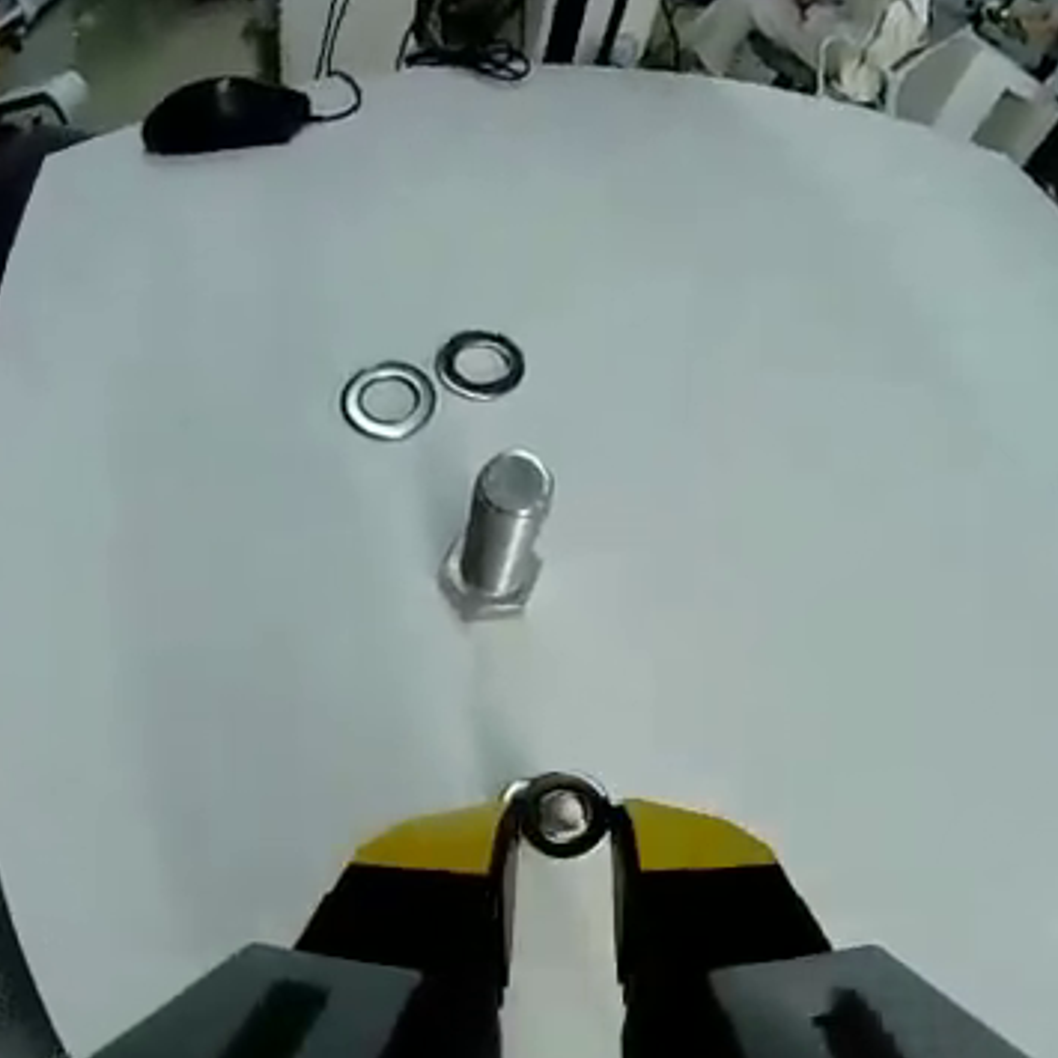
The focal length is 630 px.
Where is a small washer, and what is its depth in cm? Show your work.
Pixel: (394, 371)
Opposite edges: (347, 422), (430, 380)
Span in the image = sqrt((430 - 347)^2 + (422 - 380)^2) = 93 px
Physical span ≈ 3.5 cm
Depth = focal length * physical span / span in the image = 630 * 3.5 / 93 = 23.7 cm
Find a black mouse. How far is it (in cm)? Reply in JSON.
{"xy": [222, 114], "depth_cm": 27.3}
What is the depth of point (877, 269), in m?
0.347
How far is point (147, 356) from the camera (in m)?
0.219
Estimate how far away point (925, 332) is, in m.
0.326
